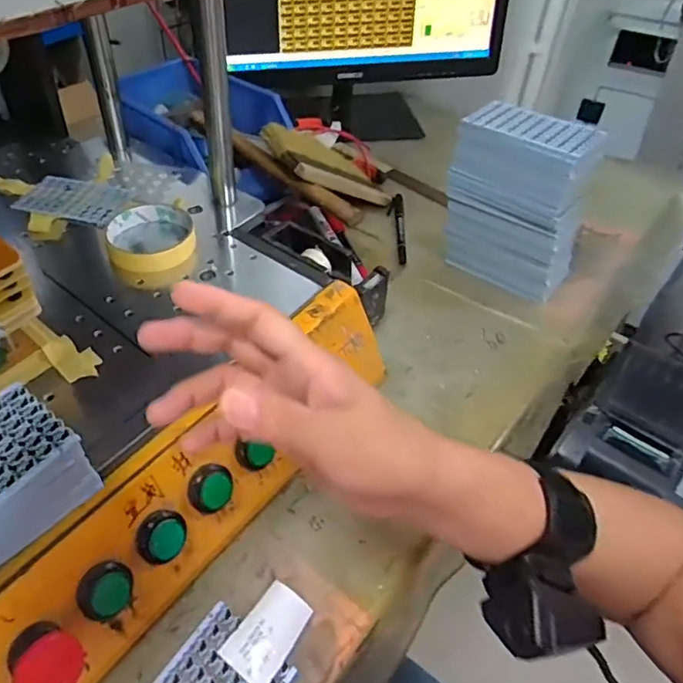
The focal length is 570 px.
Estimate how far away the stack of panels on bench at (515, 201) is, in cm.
57.7
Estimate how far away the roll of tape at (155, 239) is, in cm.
52.6
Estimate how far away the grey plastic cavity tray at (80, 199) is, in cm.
59.2
